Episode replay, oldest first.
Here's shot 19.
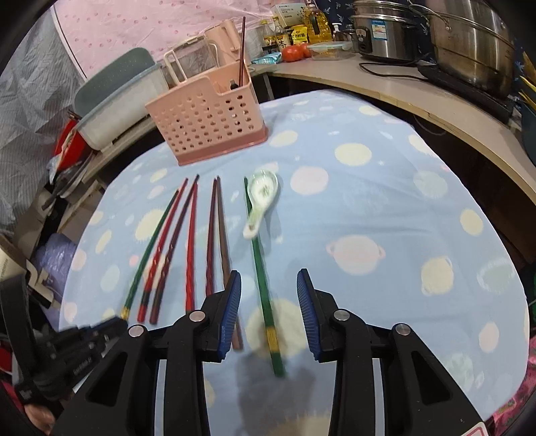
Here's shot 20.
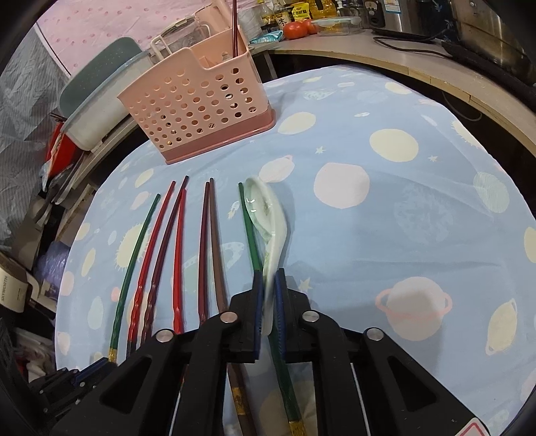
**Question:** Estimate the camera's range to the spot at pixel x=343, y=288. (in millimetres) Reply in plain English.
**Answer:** The estimated depth of the spot at pixel x=343, y=288 from the camera is 120 mm.

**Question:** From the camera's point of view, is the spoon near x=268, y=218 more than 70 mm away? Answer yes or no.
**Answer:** Yes

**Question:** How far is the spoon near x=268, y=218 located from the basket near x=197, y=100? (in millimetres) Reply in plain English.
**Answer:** The spoon near x=268, y=218 and the basket near x=197, y=100 sit about 183 mm from each other.

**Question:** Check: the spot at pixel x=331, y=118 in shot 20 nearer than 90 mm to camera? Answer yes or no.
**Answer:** No

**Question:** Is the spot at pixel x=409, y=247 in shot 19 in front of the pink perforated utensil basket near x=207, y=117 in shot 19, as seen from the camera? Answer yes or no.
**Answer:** Yes

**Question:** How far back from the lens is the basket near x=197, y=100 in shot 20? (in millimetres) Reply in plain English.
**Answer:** From the lens, the basket near x=197, y=100 in shot 20 is about 214 mm away.

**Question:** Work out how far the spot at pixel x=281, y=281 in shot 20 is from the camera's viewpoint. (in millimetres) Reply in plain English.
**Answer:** The photo places the spot at pixel x=281, y=281 in shot 20 at a depth of 108 mm.

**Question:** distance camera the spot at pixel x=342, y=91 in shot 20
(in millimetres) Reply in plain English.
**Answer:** The camera sees the spot at pixel x=342, y=91 in shot 20 at a depth of 257 mm.

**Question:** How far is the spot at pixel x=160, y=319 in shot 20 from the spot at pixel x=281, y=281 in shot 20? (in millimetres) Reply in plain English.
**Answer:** Going straight from the spot at pixel x=160, y=319 in shot 20 to the spot at pixel x=281, y=281 in shot 20 covers 121 mm.

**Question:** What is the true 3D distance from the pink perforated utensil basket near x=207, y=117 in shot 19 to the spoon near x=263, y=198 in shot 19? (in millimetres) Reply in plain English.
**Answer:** A string stretched from the pink perforated utensil basket near x=207, y=117 in shot 19 to the spoon near x=263, y=198 in shot 19 would measure 182 mm.

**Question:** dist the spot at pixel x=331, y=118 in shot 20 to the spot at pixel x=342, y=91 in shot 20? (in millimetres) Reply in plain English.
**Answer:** Measured point to point, the spot at pixel x=331, y=118 in shot 20 and the spot at pixel x=342, y=91 in shot 20 are 91 mm apart.

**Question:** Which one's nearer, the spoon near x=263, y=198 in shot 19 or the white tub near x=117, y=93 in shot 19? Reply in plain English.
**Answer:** Of the white tub near x=117, y=93 in shot 19 and the spoon near x=263, y=198 in shot 19, the one nearer the lens is the spoon.

